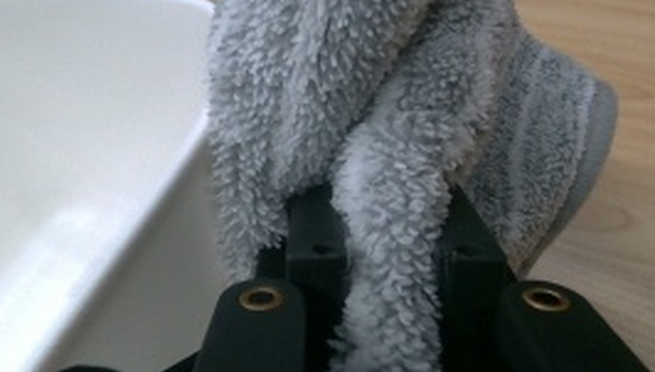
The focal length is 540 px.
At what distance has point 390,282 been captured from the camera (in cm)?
7.8

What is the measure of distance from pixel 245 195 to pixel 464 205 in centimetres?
3.7

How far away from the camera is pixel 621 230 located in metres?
0.20

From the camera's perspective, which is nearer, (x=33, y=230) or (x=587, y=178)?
(x=587, y=178)

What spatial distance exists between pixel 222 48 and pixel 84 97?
0.633ft

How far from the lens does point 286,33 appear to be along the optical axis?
86 mm

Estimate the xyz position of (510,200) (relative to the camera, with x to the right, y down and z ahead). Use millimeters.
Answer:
(40, 3, 117)

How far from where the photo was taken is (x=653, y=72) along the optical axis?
24.0 cm

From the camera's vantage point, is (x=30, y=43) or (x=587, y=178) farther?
(x=30, y=43)

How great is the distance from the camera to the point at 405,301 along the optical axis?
77 mm

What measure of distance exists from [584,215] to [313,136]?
0.16 meters

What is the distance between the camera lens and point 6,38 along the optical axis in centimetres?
23.7

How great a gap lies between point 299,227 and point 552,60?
86mm

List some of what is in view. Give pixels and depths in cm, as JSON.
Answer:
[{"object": "grey towel", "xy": [377, 57], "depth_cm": 8.8}, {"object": "white tub", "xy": [23, 178], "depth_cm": 29.9}]

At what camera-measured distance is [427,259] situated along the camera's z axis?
0.263ft

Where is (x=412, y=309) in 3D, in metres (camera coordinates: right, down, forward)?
(0.012, 0.018, 0.077)

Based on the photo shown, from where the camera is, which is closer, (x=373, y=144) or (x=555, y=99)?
(x=373, y=144)

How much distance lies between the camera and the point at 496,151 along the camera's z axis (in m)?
0.12
